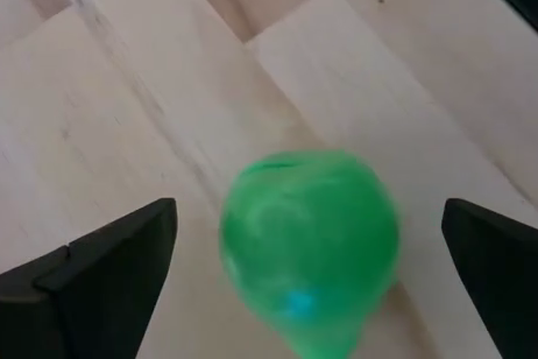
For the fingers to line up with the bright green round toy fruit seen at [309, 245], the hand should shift 0.4 cm to the left.
